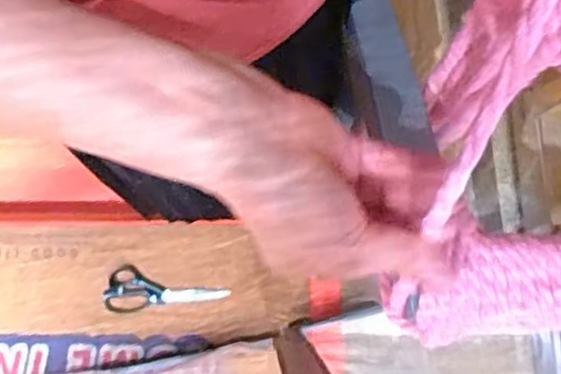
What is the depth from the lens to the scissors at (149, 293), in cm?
101.8
